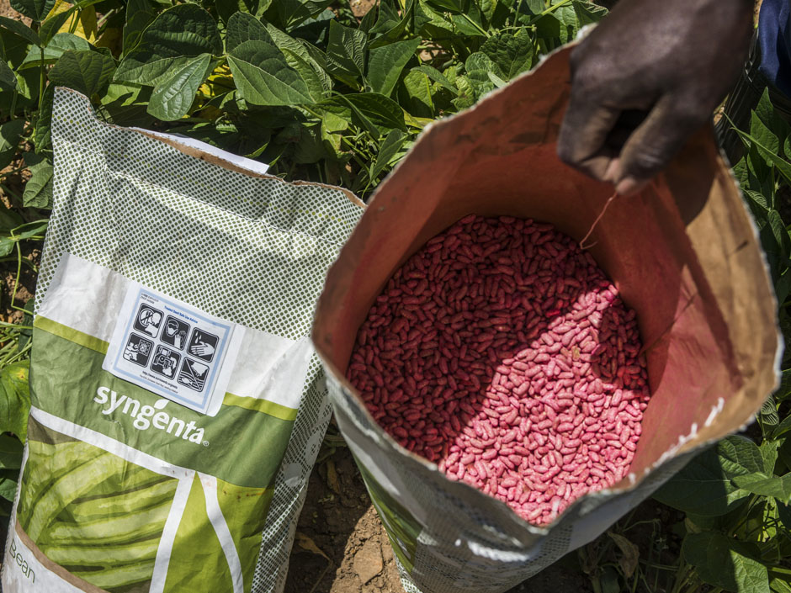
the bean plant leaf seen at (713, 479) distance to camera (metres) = 1.008
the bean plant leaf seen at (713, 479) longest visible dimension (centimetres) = 10.8
